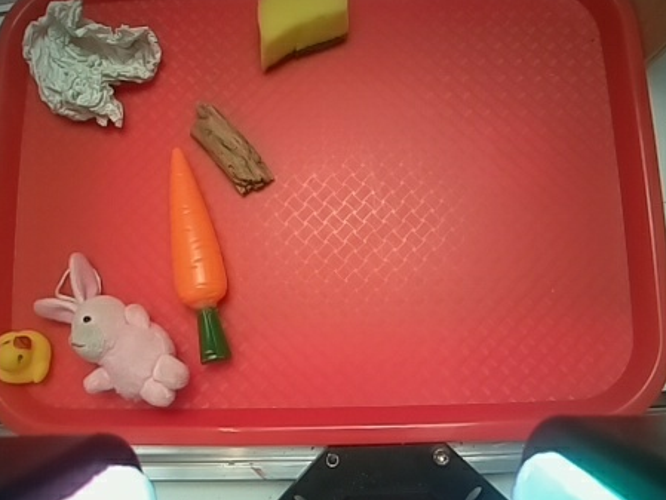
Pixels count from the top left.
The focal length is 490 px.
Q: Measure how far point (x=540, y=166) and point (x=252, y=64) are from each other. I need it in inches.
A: About 7.6 in, straight-line.
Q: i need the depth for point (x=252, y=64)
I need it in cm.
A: Roughly 31.8 cm.
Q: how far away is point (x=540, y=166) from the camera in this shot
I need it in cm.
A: About 30.7 cm.
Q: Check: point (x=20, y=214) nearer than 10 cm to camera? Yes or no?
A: no
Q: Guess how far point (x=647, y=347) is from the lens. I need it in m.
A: Looks like 0.282 m.
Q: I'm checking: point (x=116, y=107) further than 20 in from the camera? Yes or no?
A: no
